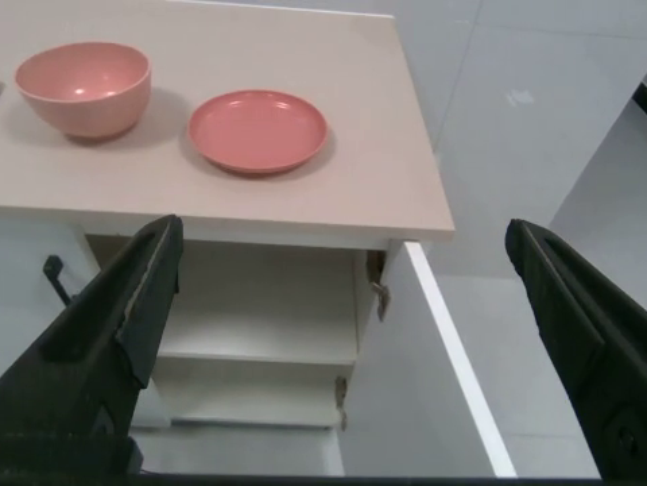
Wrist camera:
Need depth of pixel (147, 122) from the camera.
I'd say 0.552 m.
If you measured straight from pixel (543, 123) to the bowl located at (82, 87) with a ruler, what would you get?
That's roughly 0.968 m.
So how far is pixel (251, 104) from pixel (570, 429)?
My estimate is 1.147 m.
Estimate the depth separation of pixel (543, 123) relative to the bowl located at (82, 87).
0.499 m.
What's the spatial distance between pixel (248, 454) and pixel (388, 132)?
approx 0.809 m
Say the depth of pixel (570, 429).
Maybe 1.146 m.
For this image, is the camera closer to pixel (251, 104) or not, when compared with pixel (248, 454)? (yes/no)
Yes
